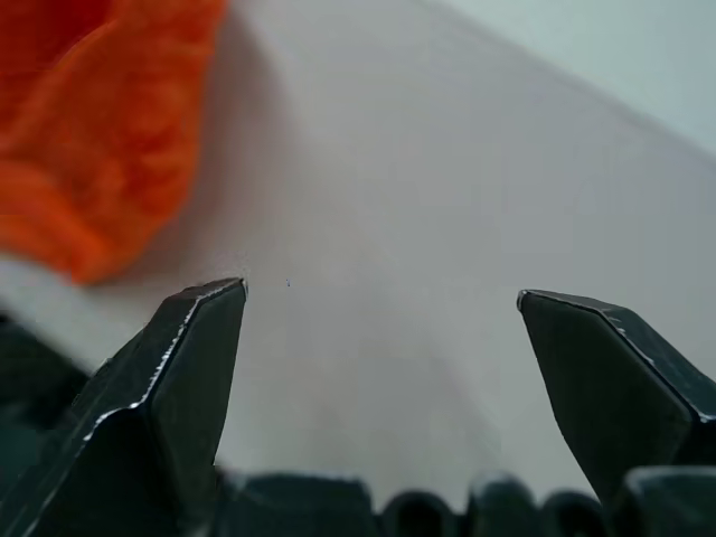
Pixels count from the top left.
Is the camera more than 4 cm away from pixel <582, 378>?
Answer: Yes
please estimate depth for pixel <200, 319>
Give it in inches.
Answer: 2.8 in
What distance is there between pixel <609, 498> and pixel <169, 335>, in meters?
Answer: 0.072 m
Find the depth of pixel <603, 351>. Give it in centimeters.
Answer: 7.1 cm
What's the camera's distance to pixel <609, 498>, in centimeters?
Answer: 6.8 cm
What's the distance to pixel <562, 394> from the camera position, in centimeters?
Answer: 8.3 cm
